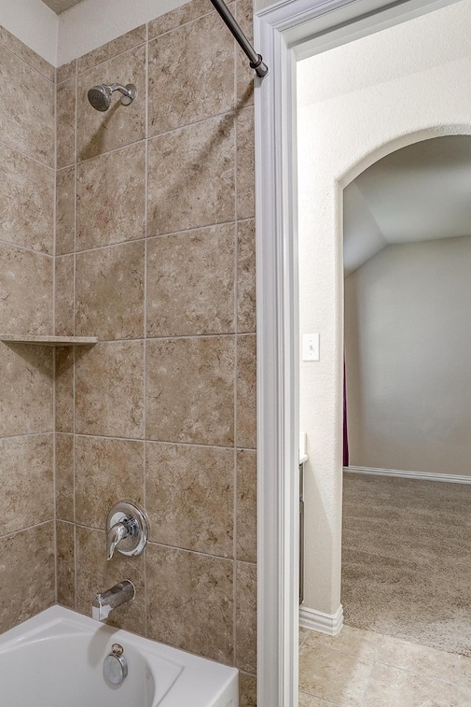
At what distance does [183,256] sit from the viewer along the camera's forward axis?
1.37 meters

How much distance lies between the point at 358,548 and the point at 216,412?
228 centimetres

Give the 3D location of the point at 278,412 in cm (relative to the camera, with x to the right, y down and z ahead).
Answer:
(11, 16, 120)

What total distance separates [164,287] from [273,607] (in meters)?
0.97

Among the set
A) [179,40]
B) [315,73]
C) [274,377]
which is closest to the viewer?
[274,377]

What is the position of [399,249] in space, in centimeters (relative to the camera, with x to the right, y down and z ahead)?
(190, -119, 528)

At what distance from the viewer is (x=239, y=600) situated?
1.24m

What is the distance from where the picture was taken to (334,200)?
2.14 m

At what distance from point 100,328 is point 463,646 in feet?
6.74

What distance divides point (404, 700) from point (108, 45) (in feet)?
8.44

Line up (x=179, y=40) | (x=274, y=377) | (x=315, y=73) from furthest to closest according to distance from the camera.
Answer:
(x=315, y=73), (x=179, y=40), (x=274, y=377)

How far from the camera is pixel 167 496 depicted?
1368mm

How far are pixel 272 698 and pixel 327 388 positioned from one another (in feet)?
4.16

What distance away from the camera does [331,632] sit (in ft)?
6.72

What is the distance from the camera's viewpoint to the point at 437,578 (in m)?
2.60

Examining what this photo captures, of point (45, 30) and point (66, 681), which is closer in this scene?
point (66, 681)

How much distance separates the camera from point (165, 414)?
1380mm

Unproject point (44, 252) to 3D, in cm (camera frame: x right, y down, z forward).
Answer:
(-68, -36, 162)

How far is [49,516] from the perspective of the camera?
5.22ft

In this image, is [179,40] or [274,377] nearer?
[274,377]

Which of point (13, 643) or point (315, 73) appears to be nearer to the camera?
point (13, 643)

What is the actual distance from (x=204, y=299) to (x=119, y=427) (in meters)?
0.51

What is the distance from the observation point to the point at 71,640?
140cm
